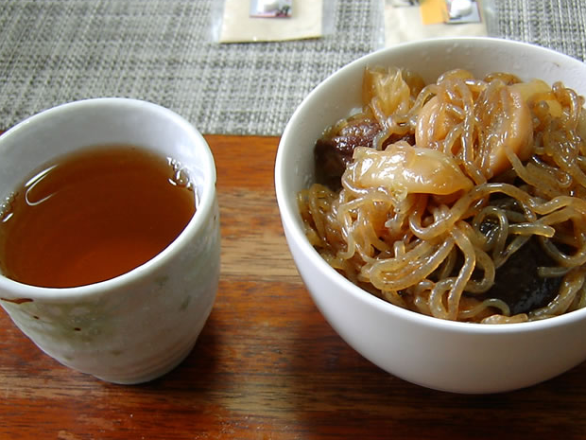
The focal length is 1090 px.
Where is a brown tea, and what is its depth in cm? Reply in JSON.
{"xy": [93, 216], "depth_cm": 36.6}
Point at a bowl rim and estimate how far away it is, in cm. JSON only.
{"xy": [464, 326], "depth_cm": 29.9}
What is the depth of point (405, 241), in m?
0.333
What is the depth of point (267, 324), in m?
0.378
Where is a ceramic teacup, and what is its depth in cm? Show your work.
Location: (122, 303)
Edge pixels: (43, 113), (159, 374)
Span in pixels = √((159 − 43)² + (374 − 113)²) = 286 px
Actual span ≈ 8.9 cm
Distance = focal length × actual span ÷ span in pixels = 1090 × 8.9 ÷ 286 = 33.9 cm
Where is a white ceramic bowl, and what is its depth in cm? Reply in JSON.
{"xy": [454, 339], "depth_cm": 30.3}
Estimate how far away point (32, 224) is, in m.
0.357
